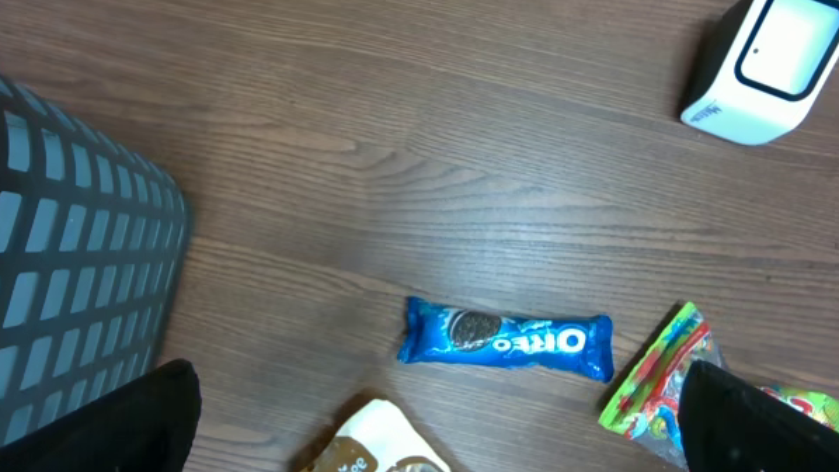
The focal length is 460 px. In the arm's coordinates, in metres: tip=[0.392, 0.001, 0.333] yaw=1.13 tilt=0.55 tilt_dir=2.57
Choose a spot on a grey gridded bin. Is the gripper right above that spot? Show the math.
Grey gridded bin: pixel (86, 212)
Where the gripper would land: (404, 292)
Gap right in the image ≈ -0.173 m
Gap up in the image ≈ 0.052 m
Image right, in the arm's axes = (cos(yaw), sin(yaw)) = (cos(1.13), sin(1.13)) = (0.427, 0.904)
Image up, in the arm's axes = (-sin(yaw), cos(yaw)) = (-0.904, 0.427)
Move = gap right × image right + gap up × image up = -0.173 × (0.427, 0.904) + 0.052 × (-0.904, 0.427) = (-0.121, -0.134) m
Target = tip + move = (0.392, 0.001) + (-0.121, -0.134) = (0.271, -0.133) m
Length of the move = √((-0.121)² + (-0.134)²) = 0.181 m
Lined up (within 0.02 m)? 0.181 ≥ 0.02, so no
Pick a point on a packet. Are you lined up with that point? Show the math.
Packet: pixel (456, 336)
Where the gripper would land: (404, 292)
Gap right in the image ≈ 0.044 m
Gap up in the image ≈ -0.035 m
Image right, in the arm's axes = (cos(yaw), sin(yaw)) = (cos(1.13), sin(1.13)) = (0.427, 0.904)
Image up, in the arm's axes = (-sin(yaw), cos(yaw)) = (-0.904, 0.427)
Move = gap right × image right + gap up × image up = 0.044 × (0.427, 0.904) + (-0.035) × (-0.904, 0.427) = (0.050, 0.025) m
Target = tip + move = (0.392, 0.001) + (0.050, 0.025) = (0.442, 0.026) m
Length of the move = √(0.050² + 0.025²) = 0.056 m
Lined up (within 0.02 m)? 0.056 ≥ 0.02, so no
